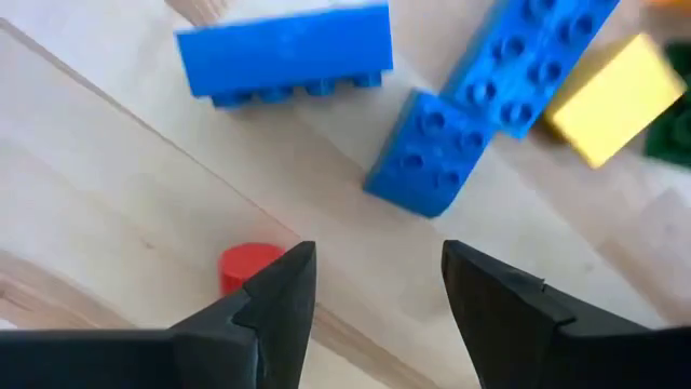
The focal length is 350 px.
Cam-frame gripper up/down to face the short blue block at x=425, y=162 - up
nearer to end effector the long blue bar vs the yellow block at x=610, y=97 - the long blue bar
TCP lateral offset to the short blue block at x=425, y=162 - right 17 mm
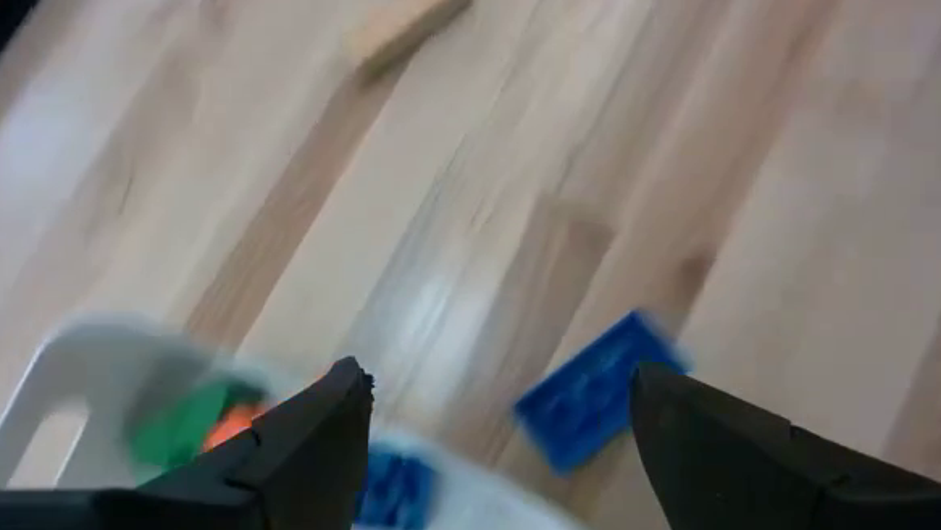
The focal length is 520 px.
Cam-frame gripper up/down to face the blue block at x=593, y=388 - down
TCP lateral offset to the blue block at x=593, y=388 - right 46 mm
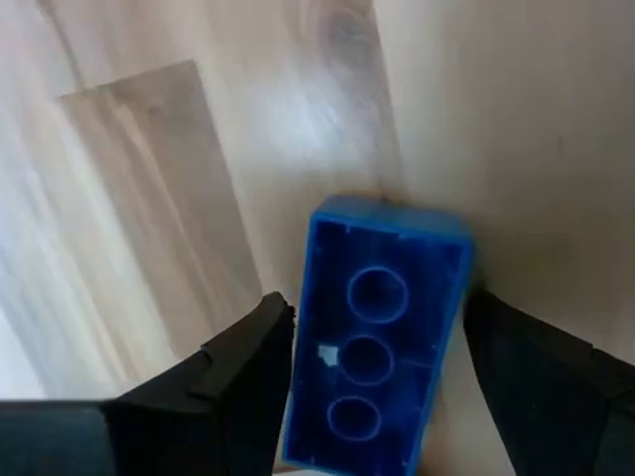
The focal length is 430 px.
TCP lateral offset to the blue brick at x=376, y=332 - left 2 mm
